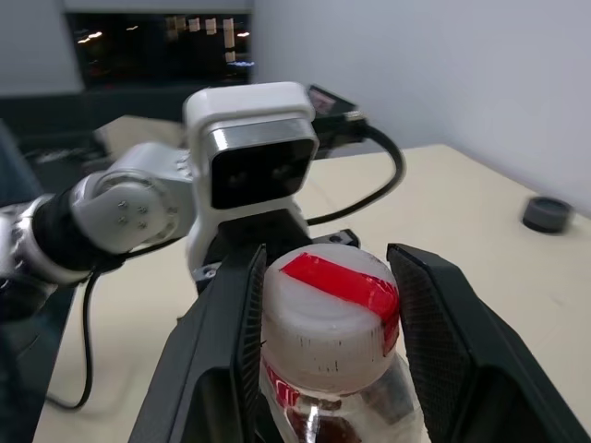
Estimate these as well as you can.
Which is at a greater distance from the camera, pixel (391, 356) or pixel (470, 417)?

pixel (391, 356)

Pixel (115, 248) or pixel (210, 315), farther from camera?

pixel (115, 248)

Who is nearer to the camera, pixel (286, 258) or pixel (97, 204)?

pixel (286, 258)

So how far away from us is pixel (319, 342) in this picture? Report lengths in mm.

80 mm

What's the as-the-crow-flies distance from pixel (97, 204) to pixel (210, 315)? Report lengths in mm.

176 mm

